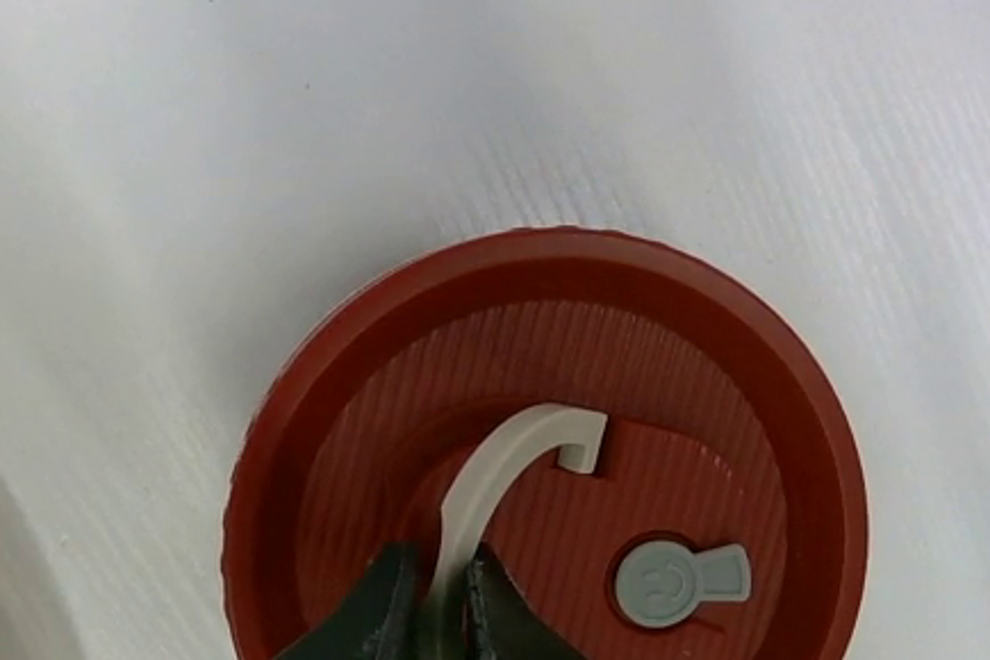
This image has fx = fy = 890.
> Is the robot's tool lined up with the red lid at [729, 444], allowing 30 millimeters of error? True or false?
false
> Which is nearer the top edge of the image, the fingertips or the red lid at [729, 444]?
the red lid at [729, 444]
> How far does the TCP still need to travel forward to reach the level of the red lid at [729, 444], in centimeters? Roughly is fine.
2 centimeters
